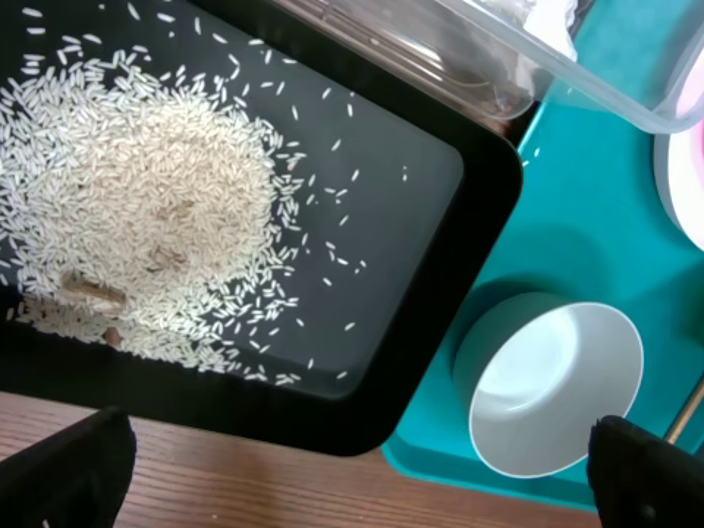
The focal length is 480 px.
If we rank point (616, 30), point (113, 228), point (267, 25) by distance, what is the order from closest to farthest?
point (267, 25) < point (113, 228) < point (616, 30)

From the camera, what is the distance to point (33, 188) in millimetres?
213

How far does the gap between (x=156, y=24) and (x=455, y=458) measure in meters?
0.319

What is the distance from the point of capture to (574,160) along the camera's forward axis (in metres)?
0.285

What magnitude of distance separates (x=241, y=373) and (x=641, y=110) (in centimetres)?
22.8

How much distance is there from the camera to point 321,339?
0.279 m

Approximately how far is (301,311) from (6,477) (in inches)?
8.06

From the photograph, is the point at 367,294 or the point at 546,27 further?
the point at 367,294

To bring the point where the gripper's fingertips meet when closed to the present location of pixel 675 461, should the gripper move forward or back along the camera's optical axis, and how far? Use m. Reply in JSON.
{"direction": "back", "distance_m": 0.024}

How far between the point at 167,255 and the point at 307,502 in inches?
7.59

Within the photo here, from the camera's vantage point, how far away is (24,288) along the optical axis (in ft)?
0.743

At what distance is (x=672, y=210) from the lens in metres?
0.293

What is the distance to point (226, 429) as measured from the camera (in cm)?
24.3

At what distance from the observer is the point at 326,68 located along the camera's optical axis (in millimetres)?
224

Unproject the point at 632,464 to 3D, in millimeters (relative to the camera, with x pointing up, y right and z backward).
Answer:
(-34, 48, -80)

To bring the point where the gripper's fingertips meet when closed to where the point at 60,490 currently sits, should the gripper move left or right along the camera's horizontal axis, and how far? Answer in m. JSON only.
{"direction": "left", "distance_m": 0.046}

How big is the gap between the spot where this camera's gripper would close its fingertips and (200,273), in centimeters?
17.2

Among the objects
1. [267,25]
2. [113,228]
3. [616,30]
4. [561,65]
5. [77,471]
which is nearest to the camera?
[77,471]

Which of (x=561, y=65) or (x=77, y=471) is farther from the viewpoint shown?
(x=561, y=65)

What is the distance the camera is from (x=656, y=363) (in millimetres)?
364

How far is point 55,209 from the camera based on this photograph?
21.7 cm

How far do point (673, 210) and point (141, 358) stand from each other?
1.072 feet

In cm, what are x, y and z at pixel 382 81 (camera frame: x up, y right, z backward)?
(8.4, 1.4, -21.9)

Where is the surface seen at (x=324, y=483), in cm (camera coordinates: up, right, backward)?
(-14.6, -1.8, -31.7)

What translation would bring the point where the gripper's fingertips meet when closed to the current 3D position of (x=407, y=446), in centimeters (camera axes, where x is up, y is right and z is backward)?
(-9.0, 3.6, -22.6)

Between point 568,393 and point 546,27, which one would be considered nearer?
point 546,27

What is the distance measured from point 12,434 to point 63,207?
0.126 meters
